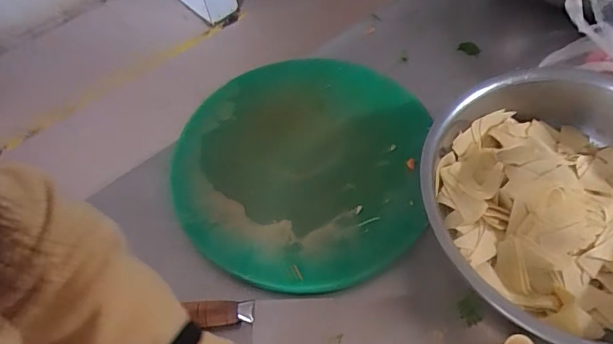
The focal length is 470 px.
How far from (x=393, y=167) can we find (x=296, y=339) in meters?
0.28

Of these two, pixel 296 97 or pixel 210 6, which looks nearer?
pixel 296 97

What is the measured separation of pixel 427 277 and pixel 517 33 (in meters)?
0.54

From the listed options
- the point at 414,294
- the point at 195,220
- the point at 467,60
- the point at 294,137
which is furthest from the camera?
the point at 467,60

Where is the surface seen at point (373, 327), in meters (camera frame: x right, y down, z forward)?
(0.087, 0.200, 0.605)

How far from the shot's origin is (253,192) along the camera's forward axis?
2.275 ft

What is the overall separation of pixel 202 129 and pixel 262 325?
1.083 ft

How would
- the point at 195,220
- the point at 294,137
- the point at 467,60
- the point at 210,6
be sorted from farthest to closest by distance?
the point at 210,6, the point at 467,60, the point at 294,137, the point at 195,220

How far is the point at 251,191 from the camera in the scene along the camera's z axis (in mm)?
693

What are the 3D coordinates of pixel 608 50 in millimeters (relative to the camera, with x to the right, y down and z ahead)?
(459, -185, 715)

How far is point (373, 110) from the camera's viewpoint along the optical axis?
2.528 feet

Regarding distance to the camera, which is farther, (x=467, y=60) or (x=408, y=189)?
(x=467, y=60)

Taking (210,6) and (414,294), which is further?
(210,6)

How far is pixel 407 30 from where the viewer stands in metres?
0.89

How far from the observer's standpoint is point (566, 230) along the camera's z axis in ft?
1.87

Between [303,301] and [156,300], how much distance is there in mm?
290

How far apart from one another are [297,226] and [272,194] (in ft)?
0.21

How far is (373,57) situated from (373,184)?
318 millimetres

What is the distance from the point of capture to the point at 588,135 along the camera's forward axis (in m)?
0.68

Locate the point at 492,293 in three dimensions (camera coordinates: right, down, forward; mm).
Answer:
(203, 132, 512)

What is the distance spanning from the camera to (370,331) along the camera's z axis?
60.2cm

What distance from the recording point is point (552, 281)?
0.58 m

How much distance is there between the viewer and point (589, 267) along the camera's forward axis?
1.914 ft
